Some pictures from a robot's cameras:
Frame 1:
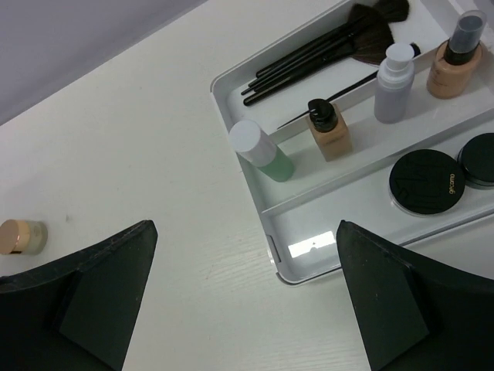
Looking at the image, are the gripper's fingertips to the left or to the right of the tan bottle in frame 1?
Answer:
left
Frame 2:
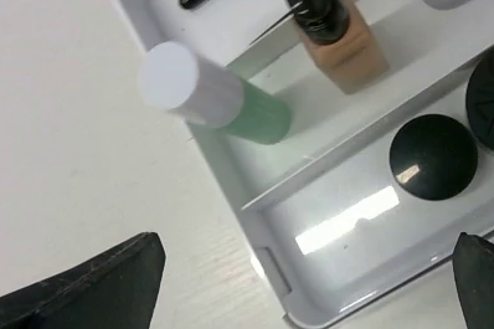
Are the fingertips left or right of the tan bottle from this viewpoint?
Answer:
left
